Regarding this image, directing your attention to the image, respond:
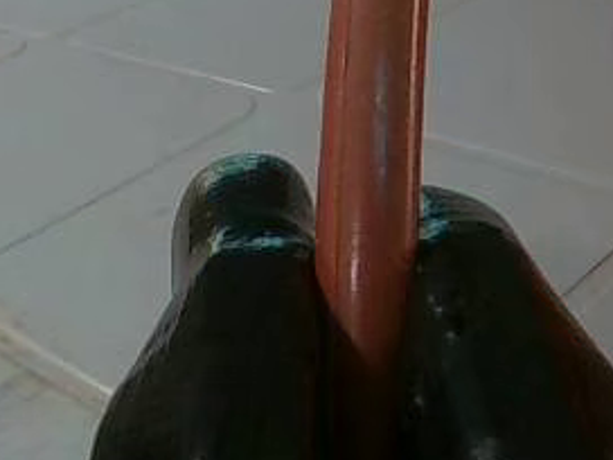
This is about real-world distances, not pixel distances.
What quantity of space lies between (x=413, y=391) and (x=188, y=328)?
0.017m

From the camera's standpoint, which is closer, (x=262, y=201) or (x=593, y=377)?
(x=593, y=377)

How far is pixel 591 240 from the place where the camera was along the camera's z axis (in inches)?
7.29

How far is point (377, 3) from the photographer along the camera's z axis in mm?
75

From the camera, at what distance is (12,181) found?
24.6 cm

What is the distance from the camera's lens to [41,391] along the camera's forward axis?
17.4 cm

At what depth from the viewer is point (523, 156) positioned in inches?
8.61

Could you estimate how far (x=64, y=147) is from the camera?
0.259 meters

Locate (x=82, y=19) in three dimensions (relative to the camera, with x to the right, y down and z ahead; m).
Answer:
(-0.088, -0.083, 0.350)

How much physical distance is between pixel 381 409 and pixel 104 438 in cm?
2.0

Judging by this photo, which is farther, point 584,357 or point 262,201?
point 262,201

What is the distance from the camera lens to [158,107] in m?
0.274

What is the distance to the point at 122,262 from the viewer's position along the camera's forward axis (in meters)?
0.207

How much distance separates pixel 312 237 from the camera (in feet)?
0.259

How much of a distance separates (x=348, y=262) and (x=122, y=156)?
0.614 ft

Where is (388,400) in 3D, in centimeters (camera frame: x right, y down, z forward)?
(0.6, 1.3, 7.0)

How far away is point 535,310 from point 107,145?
205 mm

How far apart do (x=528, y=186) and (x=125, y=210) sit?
97 mm

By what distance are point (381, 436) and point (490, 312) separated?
13 mm

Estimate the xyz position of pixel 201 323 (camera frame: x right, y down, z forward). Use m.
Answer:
(-0.008, 0.007, 0.067)
